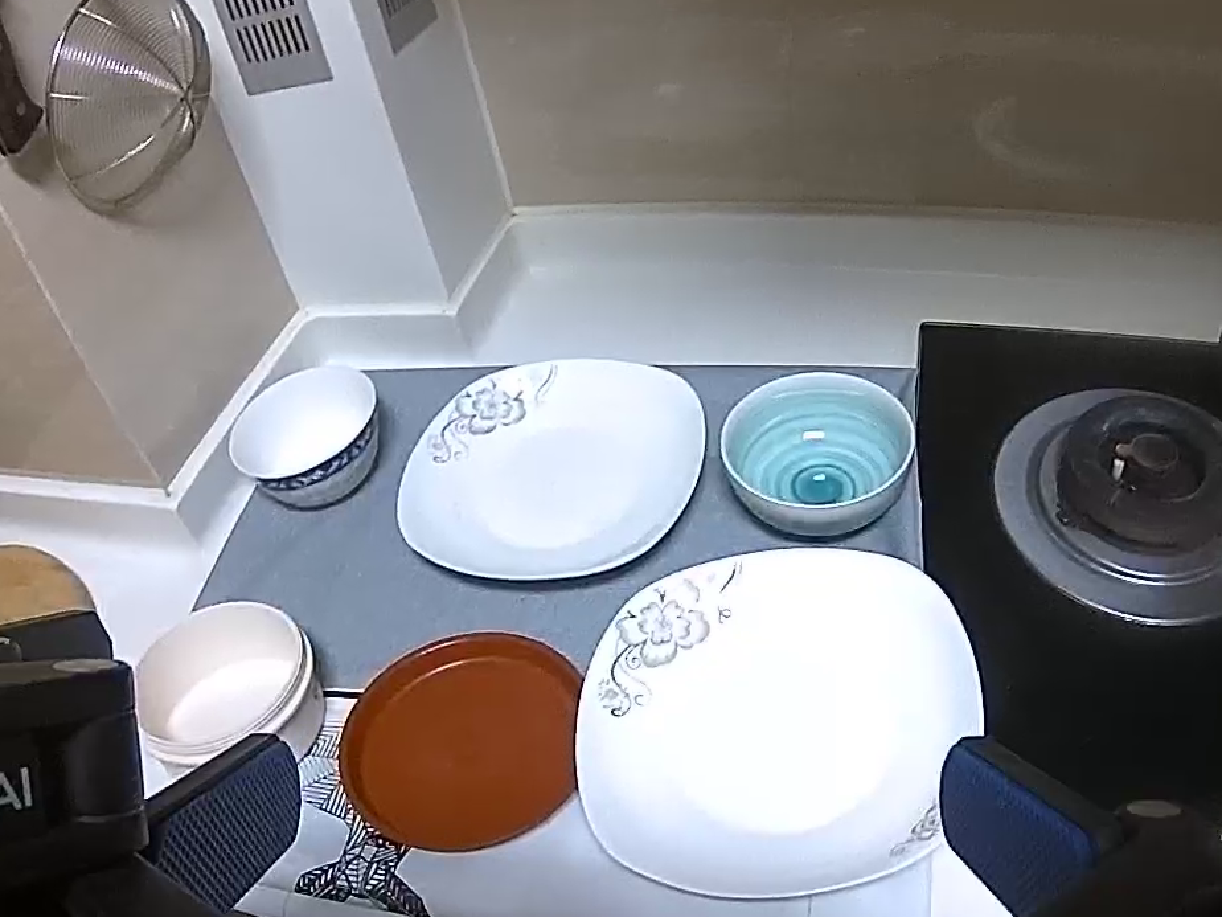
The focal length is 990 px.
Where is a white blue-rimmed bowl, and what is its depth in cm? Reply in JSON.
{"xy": [304, 430], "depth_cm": 70.1}
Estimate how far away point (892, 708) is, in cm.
52.0
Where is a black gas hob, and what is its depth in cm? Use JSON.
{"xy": [1160, 484], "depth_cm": 55.8}
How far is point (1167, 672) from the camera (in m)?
0.504
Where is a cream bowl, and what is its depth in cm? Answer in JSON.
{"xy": [226, 688], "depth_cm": 59.1}
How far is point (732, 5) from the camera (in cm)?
68.3
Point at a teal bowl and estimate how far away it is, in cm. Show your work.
Pixel: (816, 449)
Endpoints: (721, 455), (911, 455)
Size in pixels = 911 − 721 = 190 px
Real size ≈ 12.3 cm
Distance = focal length × real size / size in pixels = 990 × 12.3 / 190 = 64.1 cm
